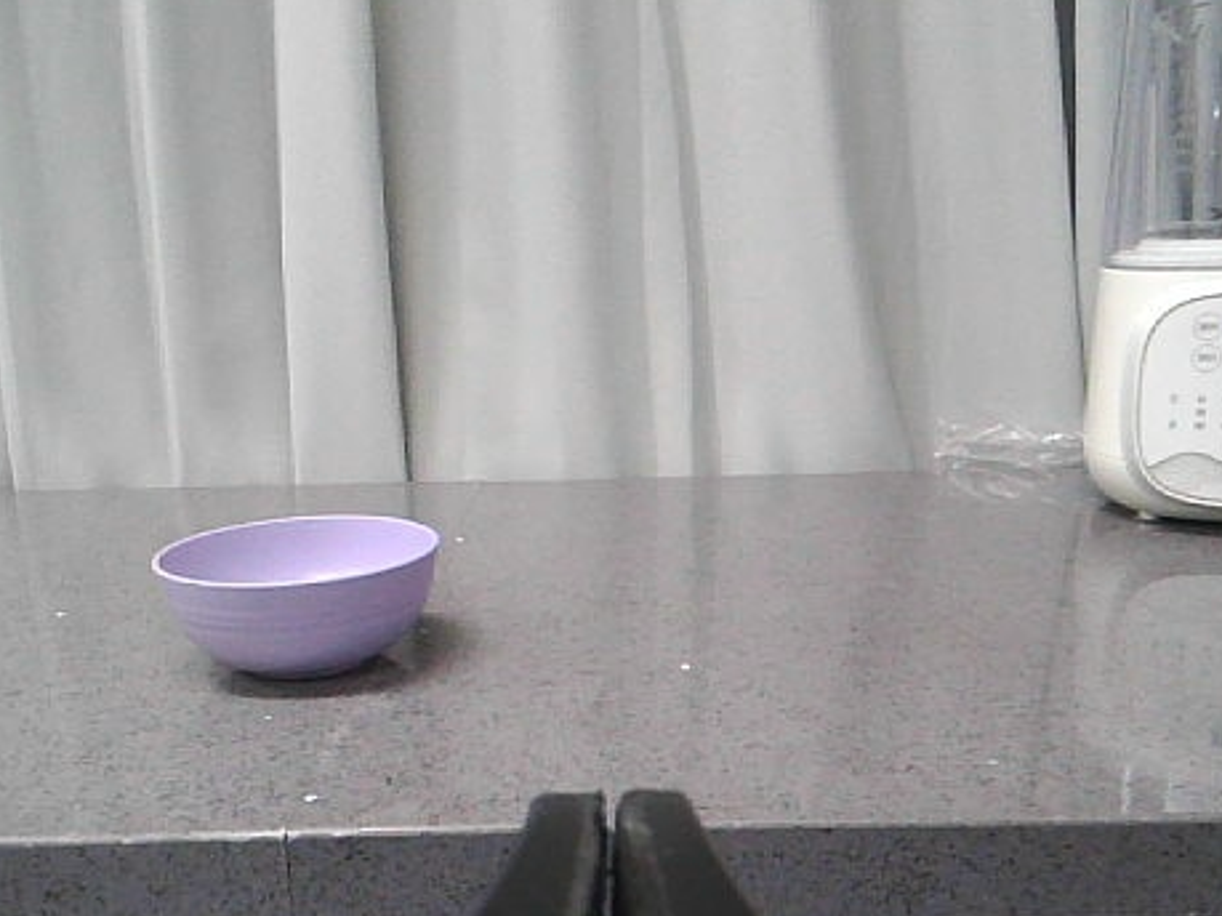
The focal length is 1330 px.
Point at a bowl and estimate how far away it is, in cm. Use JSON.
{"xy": [286, 595], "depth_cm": 57.8}
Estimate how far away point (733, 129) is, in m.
1.04
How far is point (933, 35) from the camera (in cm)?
103.5
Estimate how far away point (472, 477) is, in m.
1.10
